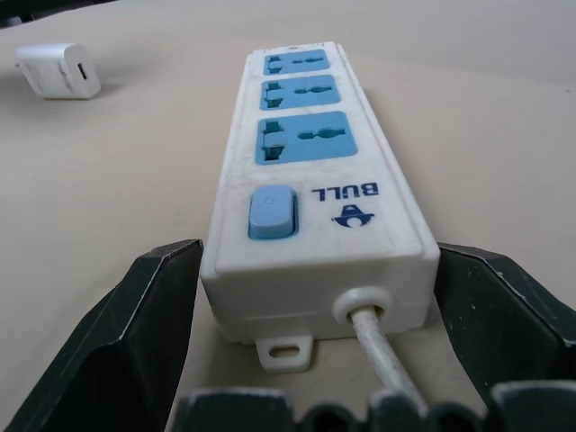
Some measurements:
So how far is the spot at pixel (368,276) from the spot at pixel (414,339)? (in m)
around 0.036 m
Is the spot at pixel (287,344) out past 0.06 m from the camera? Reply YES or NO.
YES
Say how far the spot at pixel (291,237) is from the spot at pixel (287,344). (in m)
around 0.031 m
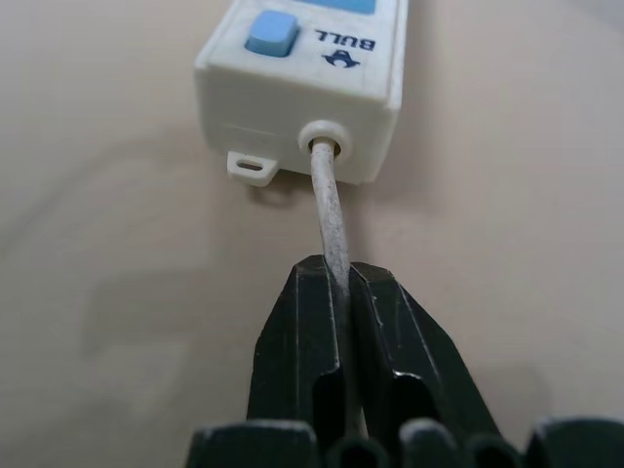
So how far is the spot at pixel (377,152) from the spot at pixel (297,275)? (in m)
around 0.054 m
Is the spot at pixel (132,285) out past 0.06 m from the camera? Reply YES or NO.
YES
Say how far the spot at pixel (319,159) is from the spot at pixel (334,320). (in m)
around 0.054 m
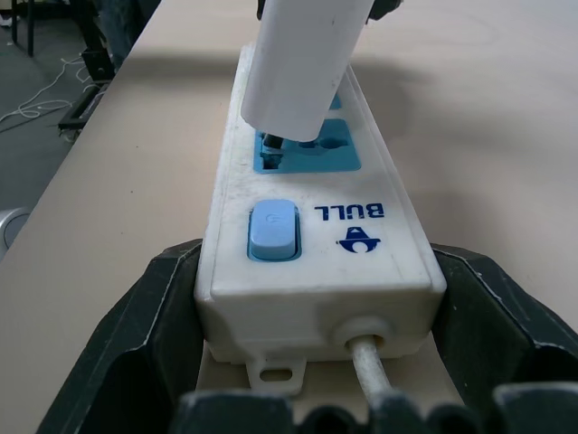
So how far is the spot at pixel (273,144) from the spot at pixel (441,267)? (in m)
around 0.062 m
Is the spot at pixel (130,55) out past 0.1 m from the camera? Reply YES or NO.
YES
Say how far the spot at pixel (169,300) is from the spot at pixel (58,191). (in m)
around 0.132 m
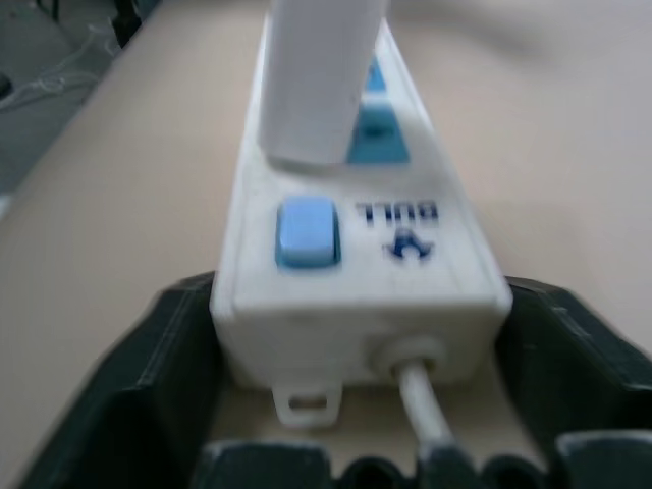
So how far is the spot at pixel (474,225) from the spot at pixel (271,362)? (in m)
around 0.052 m
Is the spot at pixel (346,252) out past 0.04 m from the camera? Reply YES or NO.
YES
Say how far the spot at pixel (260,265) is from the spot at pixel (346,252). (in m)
around 0.018 m
